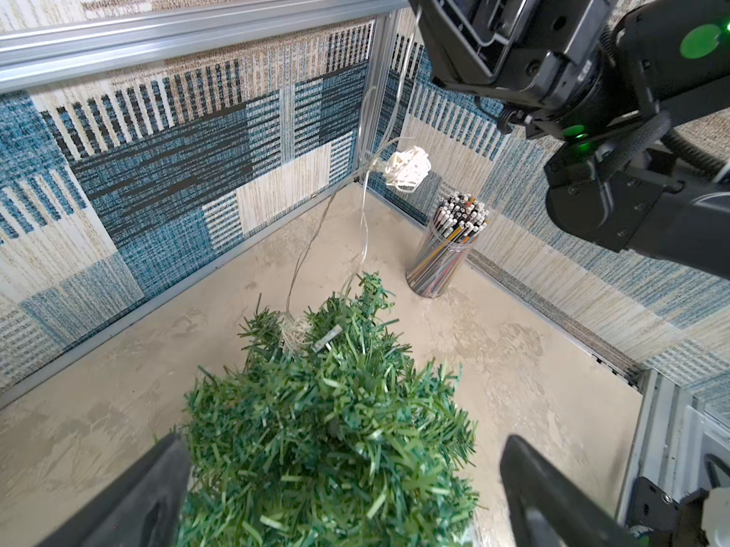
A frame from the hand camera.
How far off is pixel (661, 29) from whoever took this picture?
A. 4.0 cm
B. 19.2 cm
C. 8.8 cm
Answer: B
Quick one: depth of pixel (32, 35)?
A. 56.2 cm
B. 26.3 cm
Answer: B
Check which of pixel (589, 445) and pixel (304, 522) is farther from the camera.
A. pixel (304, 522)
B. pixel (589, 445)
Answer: B
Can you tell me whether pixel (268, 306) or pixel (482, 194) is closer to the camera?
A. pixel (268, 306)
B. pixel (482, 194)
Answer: A
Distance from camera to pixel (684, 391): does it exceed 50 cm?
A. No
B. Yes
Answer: B
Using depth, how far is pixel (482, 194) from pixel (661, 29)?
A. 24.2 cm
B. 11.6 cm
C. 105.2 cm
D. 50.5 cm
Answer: D
